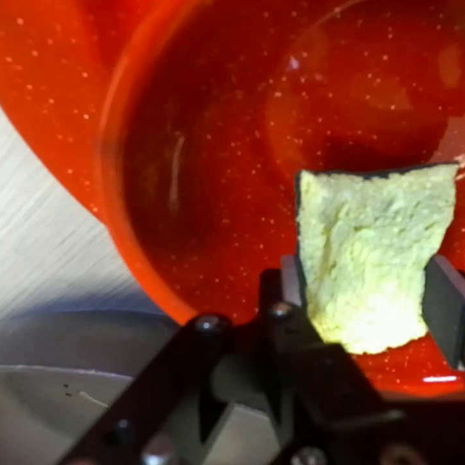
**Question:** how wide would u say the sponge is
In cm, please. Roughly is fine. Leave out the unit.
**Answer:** 5

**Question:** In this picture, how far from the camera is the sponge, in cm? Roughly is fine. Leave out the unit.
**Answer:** 15

